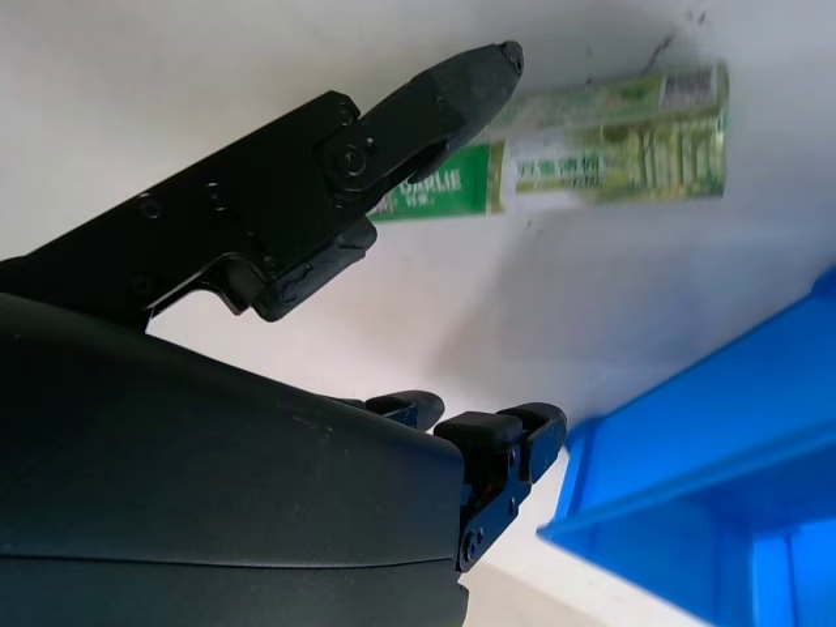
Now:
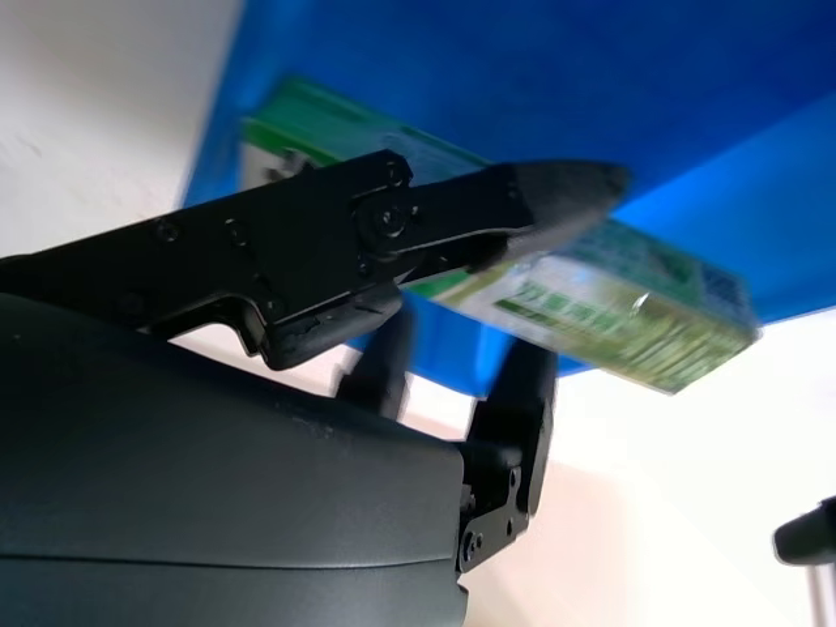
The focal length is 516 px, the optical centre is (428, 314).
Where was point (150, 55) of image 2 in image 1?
[530, 374]
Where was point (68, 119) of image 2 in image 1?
[444, 390]
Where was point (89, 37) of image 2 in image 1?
[496, 361]
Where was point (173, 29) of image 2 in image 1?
[555, 366]
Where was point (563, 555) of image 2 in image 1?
out of view
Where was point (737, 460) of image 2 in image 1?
out of view
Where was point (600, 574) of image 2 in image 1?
out of view
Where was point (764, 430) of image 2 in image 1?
out of view
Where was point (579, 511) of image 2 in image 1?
out of view
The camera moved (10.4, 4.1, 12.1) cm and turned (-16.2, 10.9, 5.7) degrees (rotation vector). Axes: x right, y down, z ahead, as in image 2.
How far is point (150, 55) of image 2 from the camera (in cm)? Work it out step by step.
Match in image 1: (530, 374)
Lens distortion: small
With the camera's turn undone = (530, 374) rotated by (16.2, -10.9, -5.7) degrees = (429, 222)
Shift in x = 429 − 150 = 279 px
Pixels from centre = 429 − 428 = 1 px
Depth = (focal length × move right − pixels from centre × move ahead) ÷ shift = (516 × 10.4 − 1 × 12.1) ÷ 279 = (5366.4 − 12.1) ÷ 279 = 5354.3 ÷ 279 = 19.2 cm
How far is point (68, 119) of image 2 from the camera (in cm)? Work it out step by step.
Match in image 1: (444, 390)
Lens distortion: small
With the camera's turn undone = (444, 390) rotated by (16.2, -10.9, -5.7) degrees = (345, 246)
Shift in x = 345 − 68 = 277 px
Pixels from centre = 345 − 428 = -83 px
Depth = (focal length × move right − pixels from centre × move ahead) ÷ shift = (516 × 10.4 − (-83) × 12.1) ÷ 277 = (5366.4 − (-1004.3)) ÷ 277 = 6370.7 ÷ 277 = 23.0 cm
